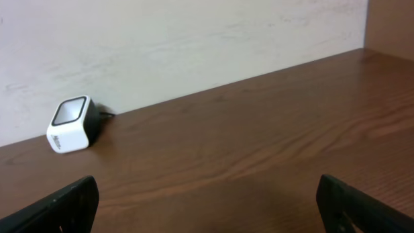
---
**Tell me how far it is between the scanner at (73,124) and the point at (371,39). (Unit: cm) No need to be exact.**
78 cm

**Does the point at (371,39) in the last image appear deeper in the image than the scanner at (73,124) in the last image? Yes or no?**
yes

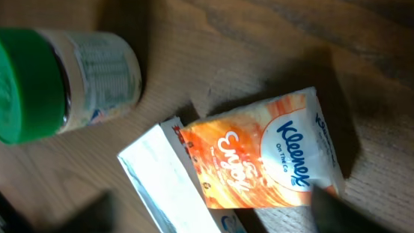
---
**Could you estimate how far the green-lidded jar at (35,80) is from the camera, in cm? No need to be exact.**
13 cm

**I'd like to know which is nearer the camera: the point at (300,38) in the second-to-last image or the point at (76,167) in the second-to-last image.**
the point at (76,167) in the second-to-last image

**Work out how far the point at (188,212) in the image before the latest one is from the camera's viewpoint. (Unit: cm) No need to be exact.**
28 cm

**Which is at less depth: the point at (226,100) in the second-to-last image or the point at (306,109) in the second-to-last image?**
the point at (306,109) in the second-to-last image

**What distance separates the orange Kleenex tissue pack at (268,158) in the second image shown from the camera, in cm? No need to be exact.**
11 cm

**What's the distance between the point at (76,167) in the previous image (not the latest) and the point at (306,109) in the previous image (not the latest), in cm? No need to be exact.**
47 cm

